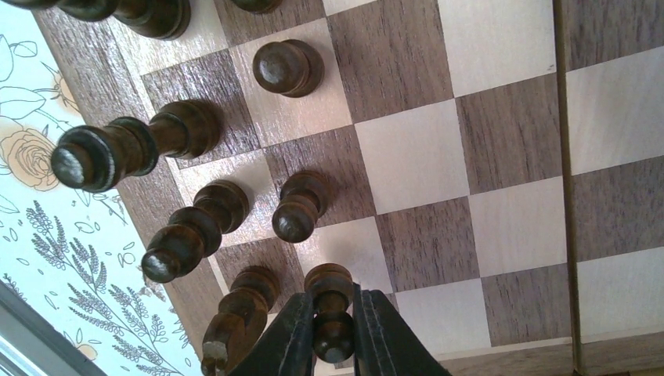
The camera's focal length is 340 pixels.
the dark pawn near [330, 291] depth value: 10 centimeters
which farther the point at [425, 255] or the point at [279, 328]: the point at [425, 255]
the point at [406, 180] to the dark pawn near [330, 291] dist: 4 centimeters
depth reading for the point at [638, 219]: 10 centimeters
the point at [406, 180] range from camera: 11 centimeters
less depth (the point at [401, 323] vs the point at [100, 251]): the point at [401, 323]
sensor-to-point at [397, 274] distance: 12 centimeters
